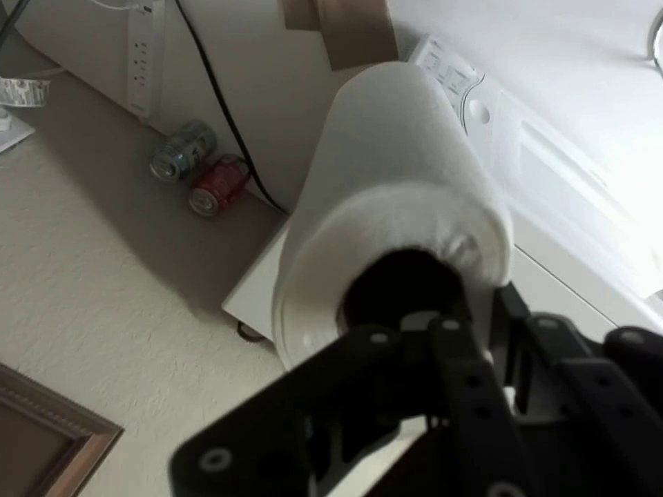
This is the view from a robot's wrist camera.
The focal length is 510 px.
In camera coordinates, the surface at (556, 346) has a depth of 113 millimetres.
The segment joining the surface at (584, 402) and the surface at (172, 263) has a length of 763 millimetres.
Of the surface at (38, 398) and the surface at (570, 122), the one nearer the lens is the surface at (38, 398).
The depth of the surface at (172, 263) is 795 millimetres.
Comparing the surface at (351, 212) and the surface at (520, 391), the more distant object is the surface at (351, 212).
